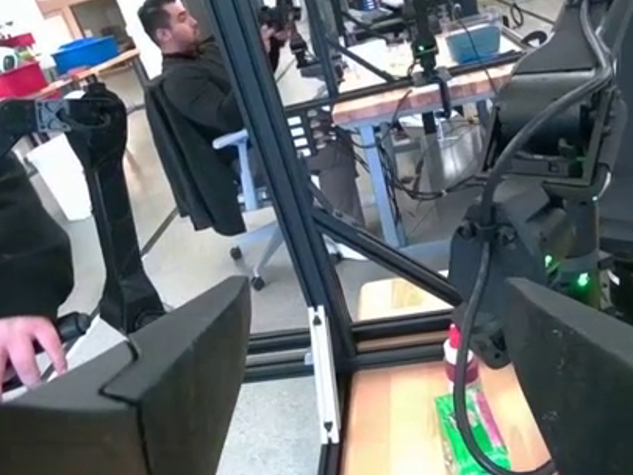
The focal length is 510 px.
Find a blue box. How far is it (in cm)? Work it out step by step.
Pixel: (83, 52)
Endpoints: (55, 60), (115, 45)
Apparent size = √((115 - 55)² + (60 - 45)²) = 62 px
Physical size ≈ 55.2 cm
Depth = focal length × physical size / apparent size = 510 × 55.2 / 62 = 454.1 cm
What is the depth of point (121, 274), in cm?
62.4
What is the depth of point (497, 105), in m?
0.351
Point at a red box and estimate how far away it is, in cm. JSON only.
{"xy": [17, 83], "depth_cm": 356.8}
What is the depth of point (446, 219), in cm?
216.1
